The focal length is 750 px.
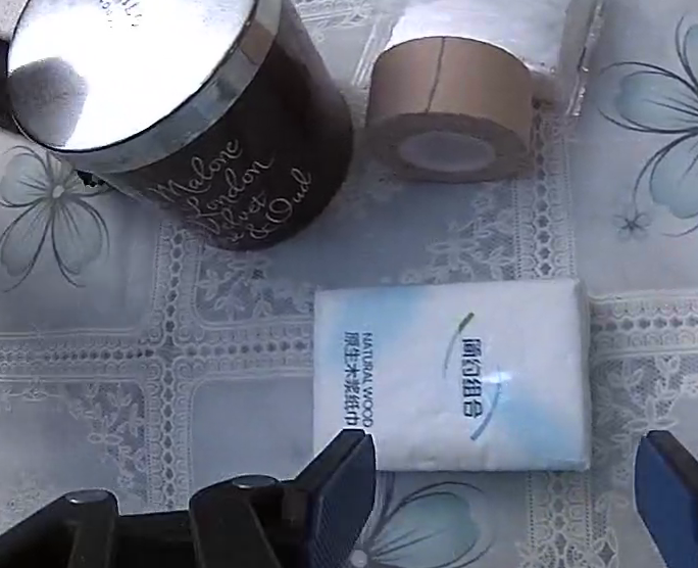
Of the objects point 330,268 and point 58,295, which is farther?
point 58,295

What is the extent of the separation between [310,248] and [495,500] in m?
0.101

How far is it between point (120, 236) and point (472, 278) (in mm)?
135

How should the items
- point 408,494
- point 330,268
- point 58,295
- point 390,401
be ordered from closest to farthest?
point 390,401
point 408,494
point 330,268
point 58,295

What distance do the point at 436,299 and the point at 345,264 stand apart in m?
0.051

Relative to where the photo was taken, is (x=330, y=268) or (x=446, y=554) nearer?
(x=446, y=554)

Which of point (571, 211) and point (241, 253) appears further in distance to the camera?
point (241, 253)

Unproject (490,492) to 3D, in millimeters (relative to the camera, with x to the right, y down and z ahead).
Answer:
(40, 62, 218)

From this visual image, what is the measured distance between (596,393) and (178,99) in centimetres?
14.2

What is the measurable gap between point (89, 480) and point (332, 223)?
0.127 m

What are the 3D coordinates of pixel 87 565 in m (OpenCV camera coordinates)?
(-0.030, 0.031, 0.078)

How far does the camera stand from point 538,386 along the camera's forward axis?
19.3 centimetres

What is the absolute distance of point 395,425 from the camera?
202 mm

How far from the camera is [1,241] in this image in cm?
30.2

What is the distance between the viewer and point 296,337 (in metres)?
0.249

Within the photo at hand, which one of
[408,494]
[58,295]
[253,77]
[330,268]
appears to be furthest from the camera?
[58,295]

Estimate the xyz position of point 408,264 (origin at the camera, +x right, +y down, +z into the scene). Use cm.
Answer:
(1.9, -0.6, 24.4)

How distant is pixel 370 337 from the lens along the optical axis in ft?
0.689

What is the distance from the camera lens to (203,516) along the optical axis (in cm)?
9.3

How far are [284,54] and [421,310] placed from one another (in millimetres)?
78

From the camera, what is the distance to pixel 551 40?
223mm

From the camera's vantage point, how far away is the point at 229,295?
0.260 metres

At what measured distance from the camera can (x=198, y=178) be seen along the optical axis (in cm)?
20.3
